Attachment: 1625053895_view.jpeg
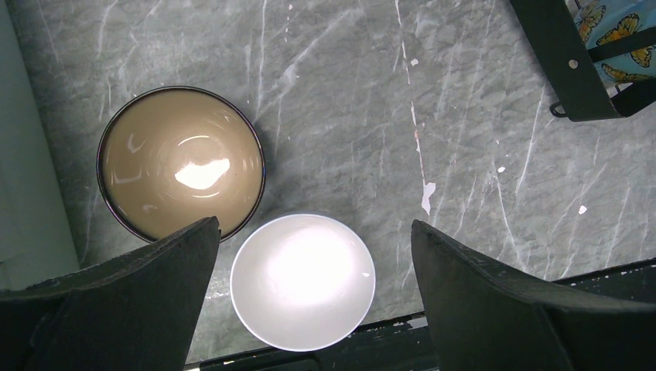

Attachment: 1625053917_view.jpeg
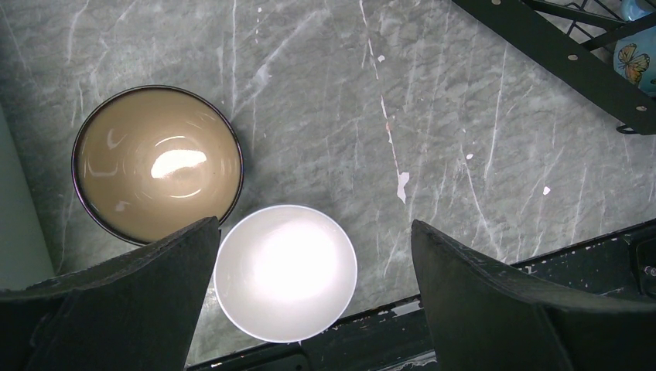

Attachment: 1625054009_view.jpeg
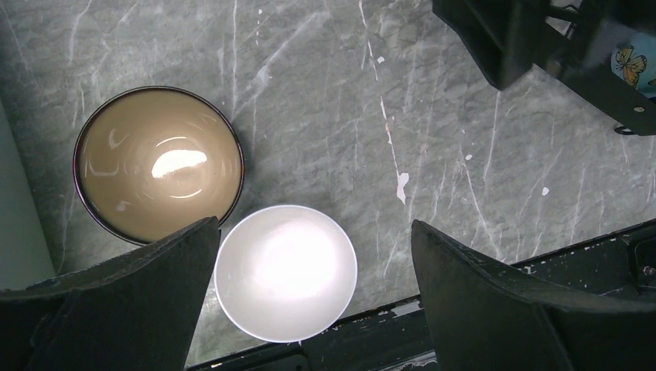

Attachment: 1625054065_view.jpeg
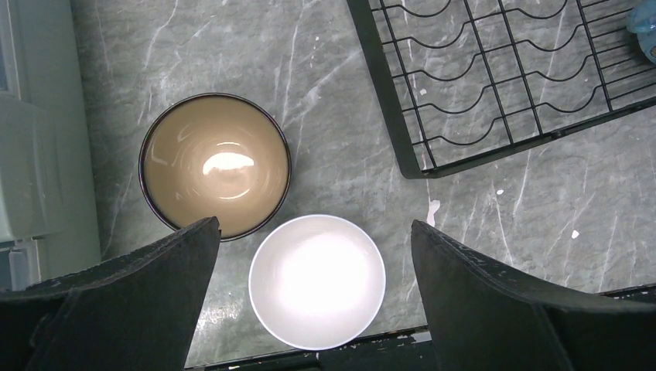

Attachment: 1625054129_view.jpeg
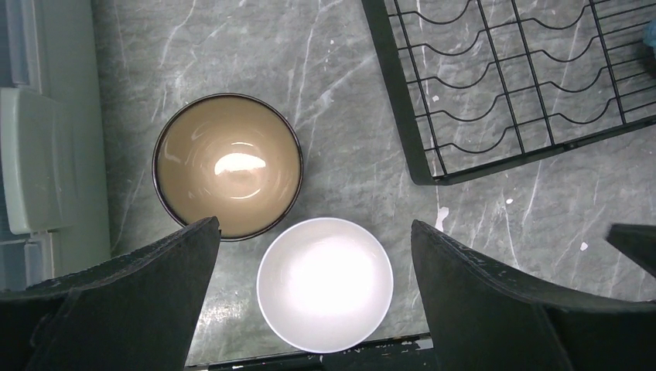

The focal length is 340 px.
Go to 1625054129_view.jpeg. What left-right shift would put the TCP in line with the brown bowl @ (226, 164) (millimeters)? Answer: left 95
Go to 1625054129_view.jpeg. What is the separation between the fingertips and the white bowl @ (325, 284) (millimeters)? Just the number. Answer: 209
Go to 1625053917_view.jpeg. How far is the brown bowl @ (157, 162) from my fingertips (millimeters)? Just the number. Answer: 211
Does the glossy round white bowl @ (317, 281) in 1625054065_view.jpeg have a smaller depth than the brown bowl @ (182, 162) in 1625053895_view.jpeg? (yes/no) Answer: no
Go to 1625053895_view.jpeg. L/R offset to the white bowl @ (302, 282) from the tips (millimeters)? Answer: left 18
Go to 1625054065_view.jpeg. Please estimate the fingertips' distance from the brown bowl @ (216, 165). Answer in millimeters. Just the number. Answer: 211
